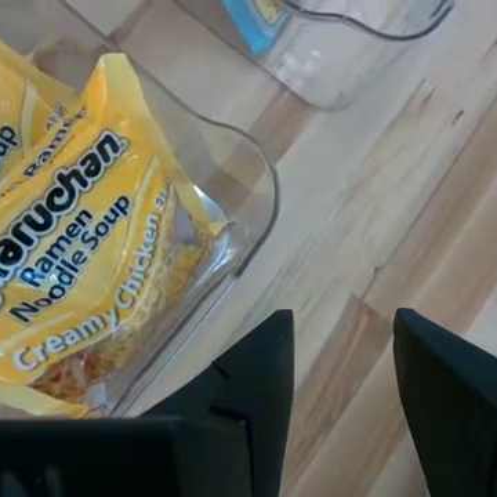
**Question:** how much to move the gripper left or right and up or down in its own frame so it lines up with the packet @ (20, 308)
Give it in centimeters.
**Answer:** left: 11.6 centimeters, then down: 2.1 centimeters

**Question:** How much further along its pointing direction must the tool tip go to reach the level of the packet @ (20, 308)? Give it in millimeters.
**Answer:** about 52 millimeters

